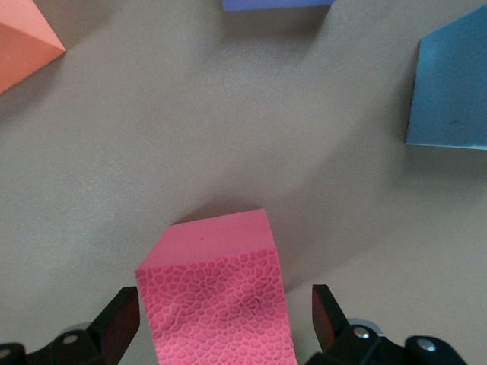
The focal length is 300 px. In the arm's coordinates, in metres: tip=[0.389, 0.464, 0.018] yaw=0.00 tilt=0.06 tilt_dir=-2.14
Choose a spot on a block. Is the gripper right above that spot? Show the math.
Block: pixel (210, 280)
Where the gripper would land: (225, 290)
Error right in the image ≈ -0.003 m
Error up in the image ≈ 0.027 m
Image right, in the arm's axes = (cos(yaw), sin(yaw)) = (cos(0.00), sin(0.00)) = (1.000, 0.000)
Image up, in the arm's axes = (-sin(yaw), cos(yaw)) = (0.000, 1.000)
Move = error right × image right + error up × image up = -0.003 × (1.000, 0.000) + 0.027 × (0.000, 1.000) = (-0.003, 0.027) m
Target = tip + move = (0.389, 0.464) + (-0.003, 0.027) = (0.386, 0.491) m
Distance to move = √((-0.003)² + 0.027²) = 0.027 m
Lined up (within 0.02 m)? 0.027 ≥ 0.02, so no
